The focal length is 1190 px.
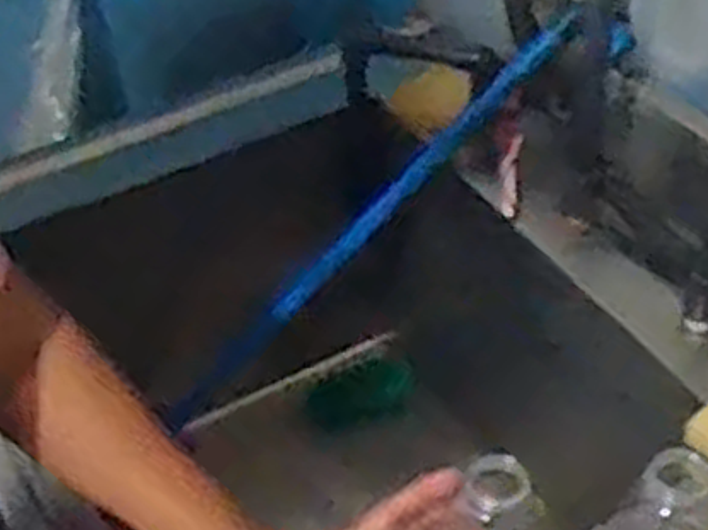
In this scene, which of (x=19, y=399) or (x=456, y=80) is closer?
(x=19, y=399)

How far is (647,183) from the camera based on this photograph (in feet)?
3.293

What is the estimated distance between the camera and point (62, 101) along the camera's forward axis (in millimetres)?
1227

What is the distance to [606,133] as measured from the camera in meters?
1.000

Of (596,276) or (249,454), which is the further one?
(249,454)

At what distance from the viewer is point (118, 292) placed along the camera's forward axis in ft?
3.669

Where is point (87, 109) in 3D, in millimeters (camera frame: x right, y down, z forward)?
(-283, -165, 1259)

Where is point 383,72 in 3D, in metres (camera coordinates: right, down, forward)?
(0.027, -0.181, 1.118)

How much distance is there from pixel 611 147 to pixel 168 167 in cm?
39.9

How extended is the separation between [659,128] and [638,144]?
0.021 metres

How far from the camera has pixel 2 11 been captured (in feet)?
4.020

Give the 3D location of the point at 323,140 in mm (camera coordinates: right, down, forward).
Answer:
(-30, -121, 1158)

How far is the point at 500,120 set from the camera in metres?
1.080

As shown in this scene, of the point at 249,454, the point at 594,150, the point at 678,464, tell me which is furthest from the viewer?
the point at 249,454

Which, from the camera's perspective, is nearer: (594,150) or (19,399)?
(19,399)

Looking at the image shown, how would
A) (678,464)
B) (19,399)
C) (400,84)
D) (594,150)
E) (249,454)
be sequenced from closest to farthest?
(678,464) → (19,399) → (594,150) → (400,84) → (249,454)

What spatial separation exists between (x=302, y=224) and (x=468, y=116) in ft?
0.761

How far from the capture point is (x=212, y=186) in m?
1.122

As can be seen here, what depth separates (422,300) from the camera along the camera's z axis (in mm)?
1407

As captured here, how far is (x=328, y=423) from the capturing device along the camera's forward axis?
130.3 centimetres

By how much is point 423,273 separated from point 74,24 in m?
0.484

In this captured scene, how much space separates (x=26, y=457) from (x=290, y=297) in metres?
0.372

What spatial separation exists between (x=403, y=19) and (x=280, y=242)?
0.266 metres
